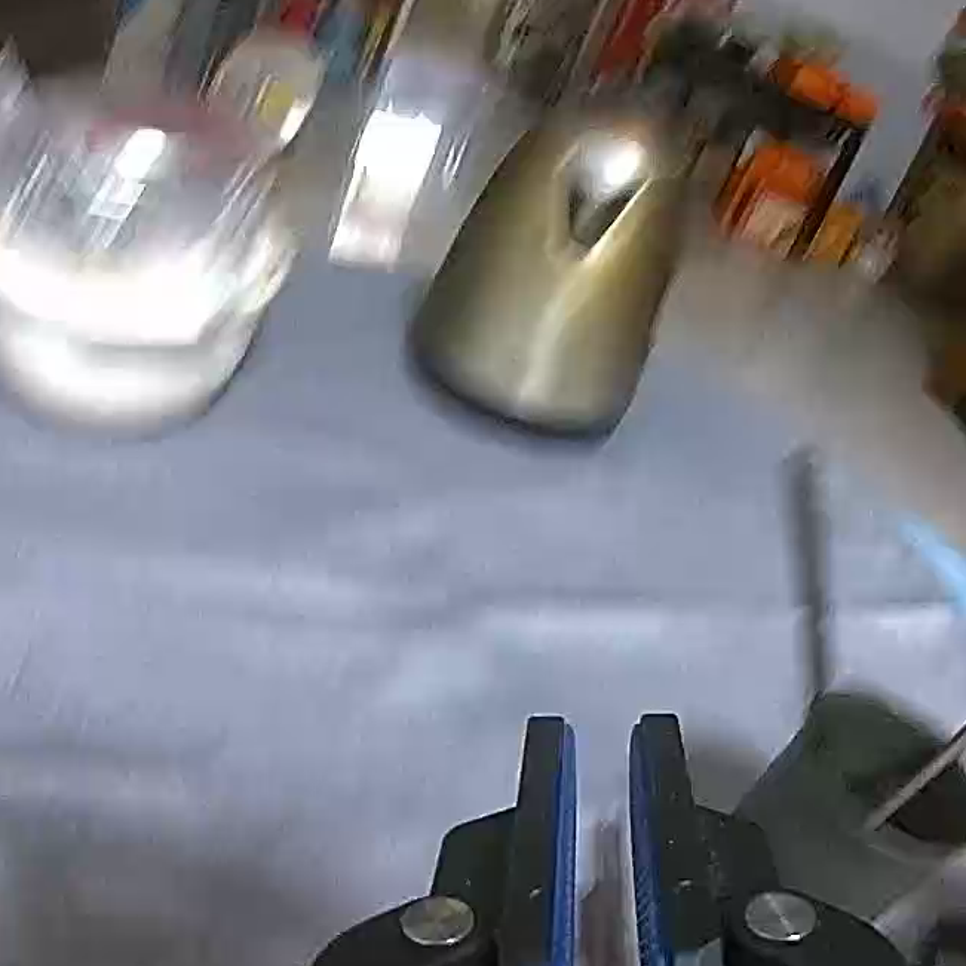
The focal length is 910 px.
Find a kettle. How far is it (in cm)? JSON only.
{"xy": [534, 322], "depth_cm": 56.0}
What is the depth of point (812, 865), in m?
0.317
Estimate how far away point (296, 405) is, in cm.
50.3
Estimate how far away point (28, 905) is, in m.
0.225
